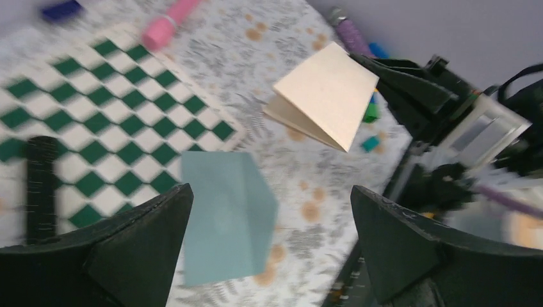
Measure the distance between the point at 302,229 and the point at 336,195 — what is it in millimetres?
111

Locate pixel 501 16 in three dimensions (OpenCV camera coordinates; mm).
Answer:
(500, -305, 596)

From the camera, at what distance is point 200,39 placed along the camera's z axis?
0.595 m

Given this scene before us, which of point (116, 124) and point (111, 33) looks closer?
point (116, 124)

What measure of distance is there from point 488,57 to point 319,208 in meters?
0.557

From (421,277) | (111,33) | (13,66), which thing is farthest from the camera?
(111,33)

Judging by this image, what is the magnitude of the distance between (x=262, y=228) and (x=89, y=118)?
343 millimetres

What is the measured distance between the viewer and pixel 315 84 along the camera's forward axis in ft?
0.692

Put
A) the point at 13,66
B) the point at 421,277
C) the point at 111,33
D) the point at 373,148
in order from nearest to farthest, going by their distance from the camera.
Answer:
the point at 421,277 → the point at 13,66 → the point at 111,33 → the point at 373,148

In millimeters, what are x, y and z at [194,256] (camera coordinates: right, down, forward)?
(-124, 157, 432)

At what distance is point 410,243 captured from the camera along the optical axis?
0.083 metres

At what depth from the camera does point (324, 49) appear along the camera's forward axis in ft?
0.903

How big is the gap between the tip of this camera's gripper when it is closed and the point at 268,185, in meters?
0.378

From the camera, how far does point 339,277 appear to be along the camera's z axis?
0.511 meters

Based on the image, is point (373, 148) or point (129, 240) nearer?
point (129, 240)

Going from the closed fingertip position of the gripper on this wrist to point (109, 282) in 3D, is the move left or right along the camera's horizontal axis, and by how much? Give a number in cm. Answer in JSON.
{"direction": "left", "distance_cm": 4.3}

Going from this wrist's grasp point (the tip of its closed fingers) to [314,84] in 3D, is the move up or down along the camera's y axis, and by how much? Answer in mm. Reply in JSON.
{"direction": "up", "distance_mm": 74}

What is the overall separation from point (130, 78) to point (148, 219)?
1.591ft

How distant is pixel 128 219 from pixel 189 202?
53mm

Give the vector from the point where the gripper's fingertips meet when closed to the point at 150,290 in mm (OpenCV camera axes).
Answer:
(-43, 31, -48)

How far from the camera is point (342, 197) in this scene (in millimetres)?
578

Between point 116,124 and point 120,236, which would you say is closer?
point 120,236

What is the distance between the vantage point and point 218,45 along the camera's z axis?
0.607 m

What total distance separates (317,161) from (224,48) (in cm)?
32.3

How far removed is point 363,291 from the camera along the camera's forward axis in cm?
51.5

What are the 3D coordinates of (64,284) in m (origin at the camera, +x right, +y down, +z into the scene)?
(-0.046, 0.028, 0.060)

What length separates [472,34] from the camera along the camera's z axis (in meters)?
0.643
